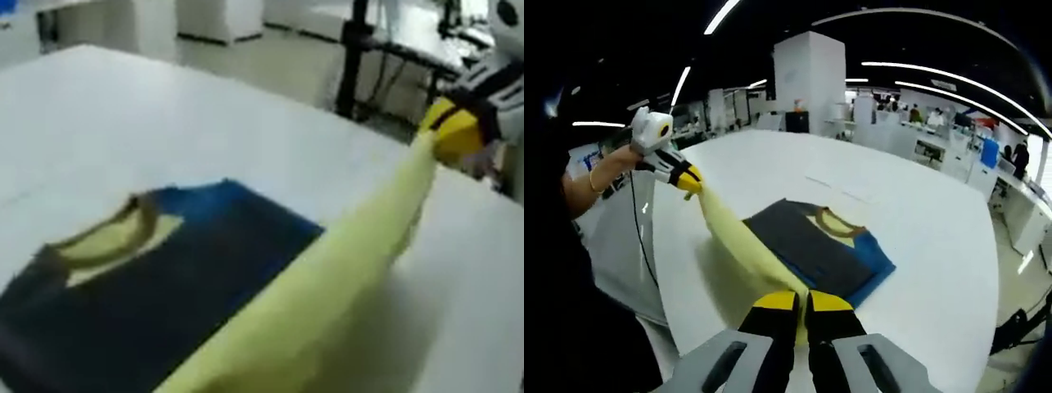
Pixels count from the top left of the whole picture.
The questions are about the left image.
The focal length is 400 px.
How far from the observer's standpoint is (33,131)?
57.5 cm

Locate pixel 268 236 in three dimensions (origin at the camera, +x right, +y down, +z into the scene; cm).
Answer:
(0.7, 4.0, 40.8)

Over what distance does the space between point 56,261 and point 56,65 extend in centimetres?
74.5

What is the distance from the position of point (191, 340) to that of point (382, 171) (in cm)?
39.3

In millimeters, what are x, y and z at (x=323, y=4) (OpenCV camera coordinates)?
(860, -2288, 4459)

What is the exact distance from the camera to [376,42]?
2.291 feet

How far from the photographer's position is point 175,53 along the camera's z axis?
3.168 metres

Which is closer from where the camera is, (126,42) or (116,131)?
(116,131)

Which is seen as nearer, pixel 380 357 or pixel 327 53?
pixel 380 357

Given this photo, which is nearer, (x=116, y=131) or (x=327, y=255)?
(x=327, y=255)

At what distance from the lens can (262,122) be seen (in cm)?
66.0

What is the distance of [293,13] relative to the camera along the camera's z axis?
15.419 ft

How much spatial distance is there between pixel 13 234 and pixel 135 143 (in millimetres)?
237

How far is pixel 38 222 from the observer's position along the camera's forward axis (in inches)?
15.49

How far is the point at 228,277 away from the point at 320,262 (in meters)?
0.191

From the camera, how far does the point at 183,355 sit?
0.279 m

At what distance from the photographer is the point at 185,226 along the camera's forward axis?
410mm
